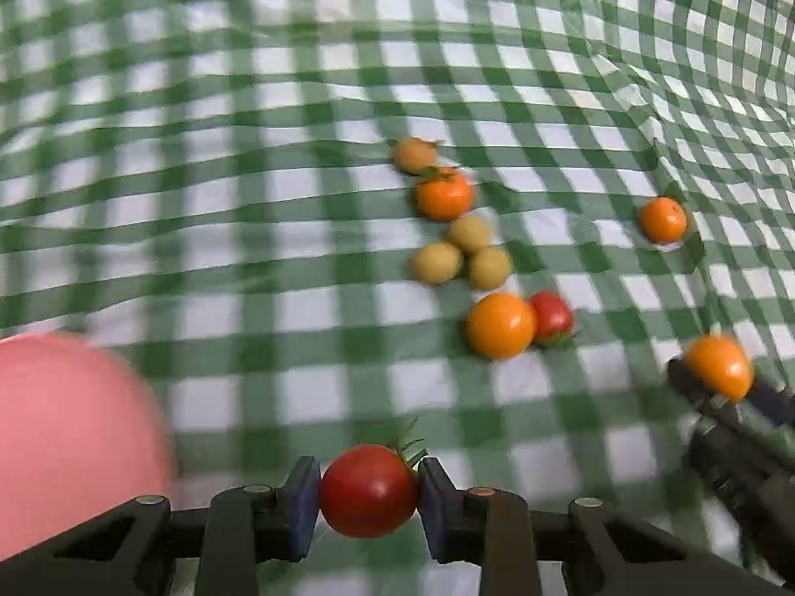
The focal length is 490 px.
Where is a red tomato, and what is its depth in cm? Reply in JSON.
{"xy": [367, 493], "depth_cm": 12.8}
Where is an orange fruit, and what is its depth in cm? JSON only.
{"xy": [502, 322], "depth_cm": 26.8}
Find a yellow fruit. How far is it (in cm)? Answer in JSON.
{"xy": [436, 262], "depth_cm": 29.9}
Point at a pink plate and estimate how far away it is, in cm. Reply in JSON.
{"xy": [39, 432], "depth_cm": 23.3}
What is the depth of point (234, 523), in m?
0.085
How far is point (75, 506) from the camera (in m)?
0.216
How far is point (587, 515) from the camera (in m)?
0.088
